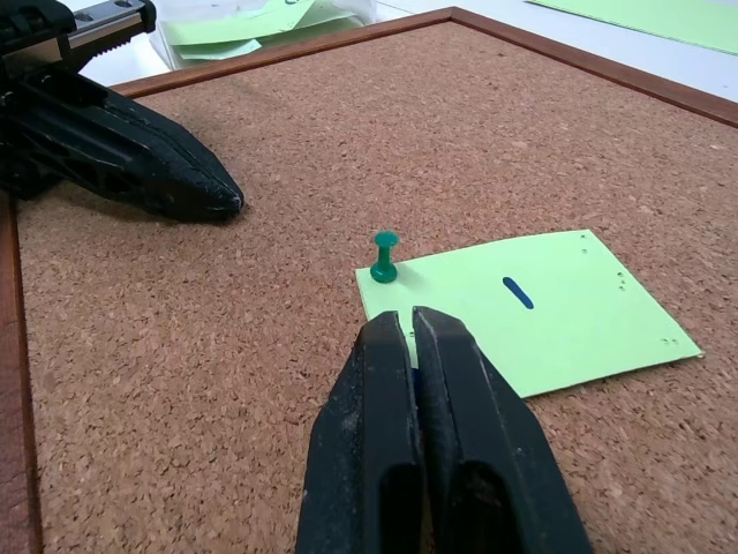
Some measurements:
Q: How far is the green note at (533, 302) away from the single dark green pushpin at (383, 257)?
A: approximately 4.2 centimeters
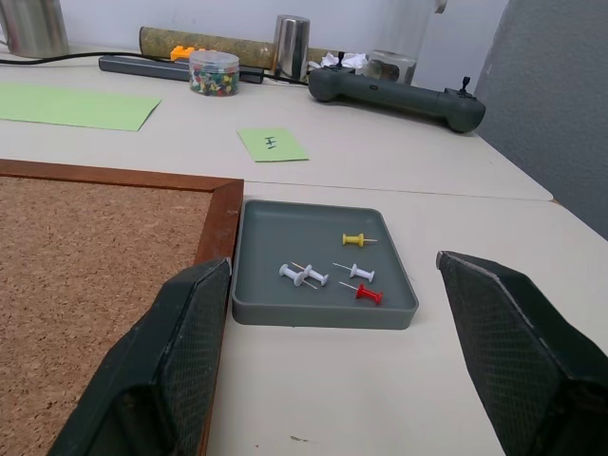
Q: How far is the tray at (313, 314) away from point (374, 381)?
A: approximately 4.2 centimeters
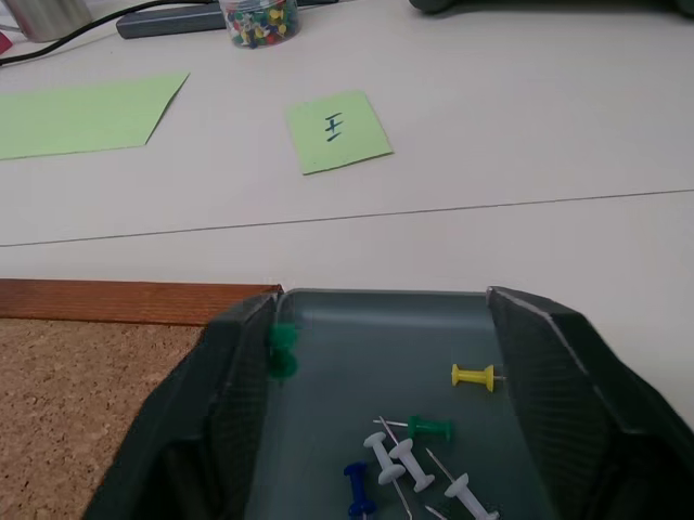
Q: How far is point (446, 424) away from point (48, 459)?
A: approximately 12.9 centimeters
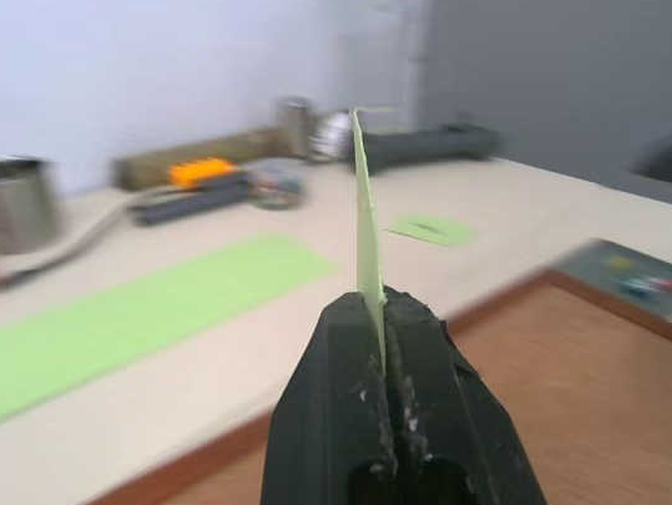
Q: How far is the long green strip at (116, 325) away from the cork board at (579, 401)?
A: approximately 31.2 centimeters
